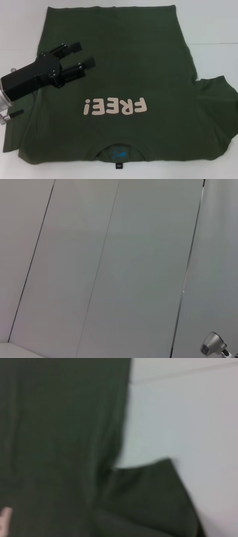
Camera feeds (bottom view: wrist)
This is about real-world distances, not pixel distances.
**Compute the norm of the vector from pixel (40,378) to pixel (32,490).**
27.3 centimeters

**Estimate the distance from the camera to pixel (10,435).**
44.1 centimeters

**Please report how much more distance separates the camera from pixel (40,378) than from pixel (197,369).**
13.8 centimeters

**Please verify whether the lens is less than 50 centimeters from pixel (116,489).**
Yes

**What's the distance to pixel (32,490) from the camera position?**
35.4 centimeters

